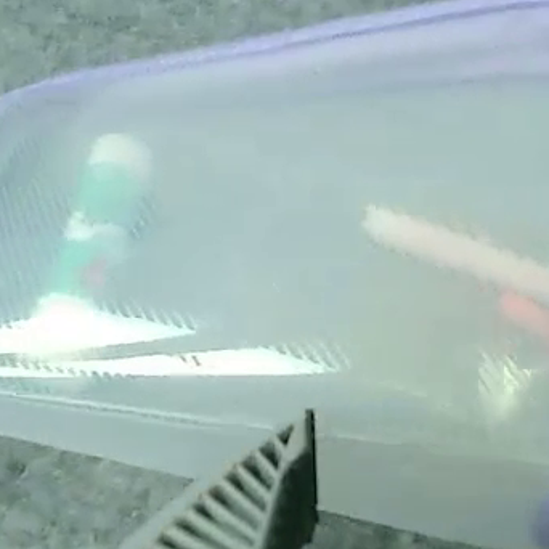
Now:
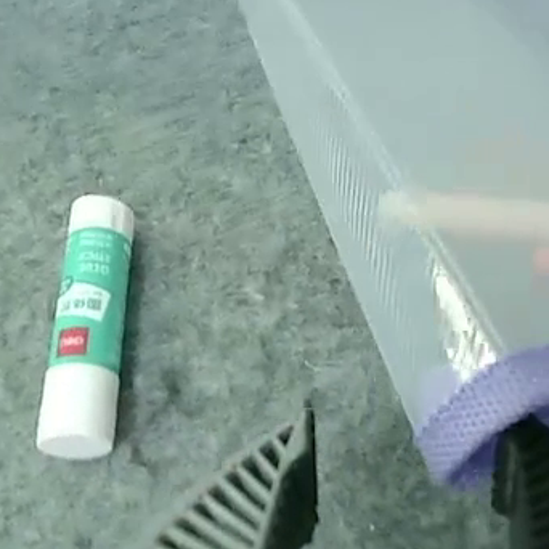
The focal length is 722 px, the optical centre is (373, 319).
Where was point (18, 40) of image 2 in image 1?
out of view
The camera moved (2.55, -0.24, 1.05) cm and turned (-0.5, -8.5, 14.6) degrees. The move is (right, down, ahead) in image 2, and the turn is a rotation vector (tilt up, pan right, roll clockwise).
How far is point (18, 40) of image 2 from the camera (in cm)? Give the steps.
In image 1: out of view, so can't triangulate
Depth by eye ≈ 30.1 cm
